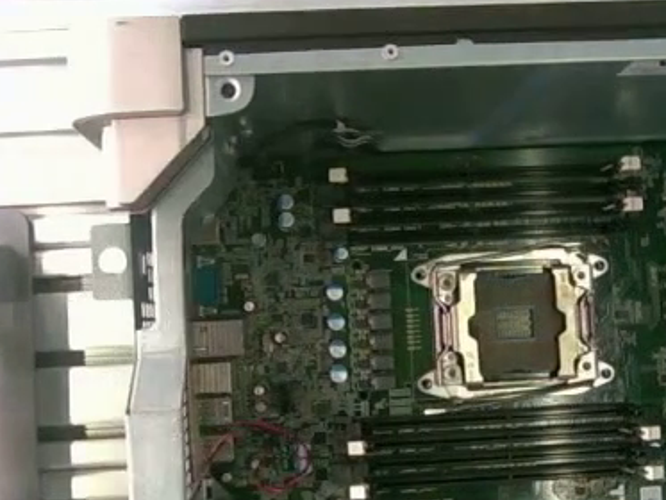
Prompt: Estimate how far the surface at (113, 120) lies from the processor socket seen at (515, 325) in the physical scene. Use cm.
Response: 23.0 cm.

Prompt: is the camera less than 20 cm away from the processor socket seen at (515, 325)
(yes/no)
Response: No.

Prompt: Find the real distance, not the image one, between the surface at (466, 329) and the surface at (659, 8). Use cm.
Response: 17.6 cm.

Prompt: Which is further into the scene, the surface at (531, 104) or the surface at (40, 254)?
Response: The surface at (40, 254).

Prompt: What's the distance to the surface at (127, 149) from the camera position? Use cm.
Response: 21.5 cm.

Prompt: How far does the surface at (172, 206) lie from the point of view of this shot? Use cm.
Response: 22.7 cm.

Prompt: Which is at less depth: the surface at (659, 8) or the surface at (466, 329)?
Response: The surface at (659, 8).

